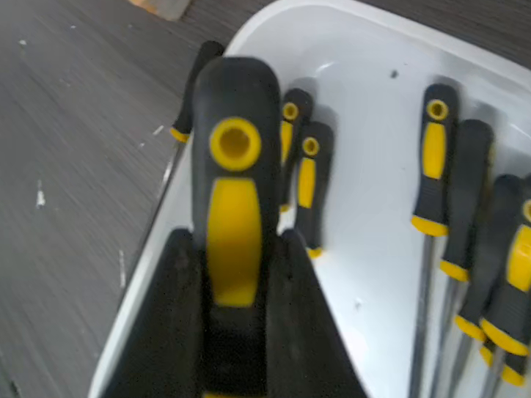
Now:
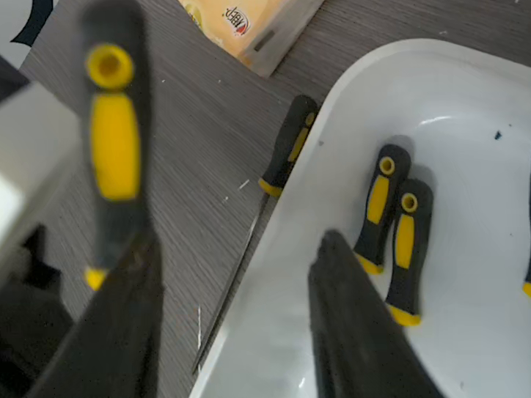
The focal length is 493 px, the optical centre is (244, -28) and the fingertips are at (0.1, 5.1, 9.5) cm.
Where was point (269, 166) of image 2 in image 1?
[180, 112]
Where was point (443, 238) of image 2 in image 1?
[343, 175]
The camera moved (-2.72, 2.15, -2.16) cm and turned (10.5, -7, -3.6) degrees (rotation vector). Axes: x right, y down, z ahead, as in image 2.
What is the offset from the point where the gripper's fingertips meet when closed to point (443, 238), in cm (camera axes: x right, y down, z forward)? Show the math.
In image 1: (343, 175)
Lens distortion: small
Corrected for the turn = (343, 175) rotated by (-10.5, 7, 3.6) degrees = (404, 309)
Disparity in y = 309 - 238 = 71 px
Pixels from centre = 309 - (-28) = 337 px
Depth = (focal length * move down - pixels from centre * move ahead) / disparity = (493 * 2.15 - 337 * (-2.16)) / 71 = (1059.95 - (-727.92)) / 71 = 1787.87 / 71 = 25.2 cm
Right of the camera ≈ 10.3 cm
Down from the camera ≈ 12.7 cm
Offset = (right, down, depth) - fingertips = (10.3, 12.7, 25.2) - (0.1, 5.1, 9.5) = (10.2, 7.6, 15.7) cm
Would closing now pinch that exact spot? no
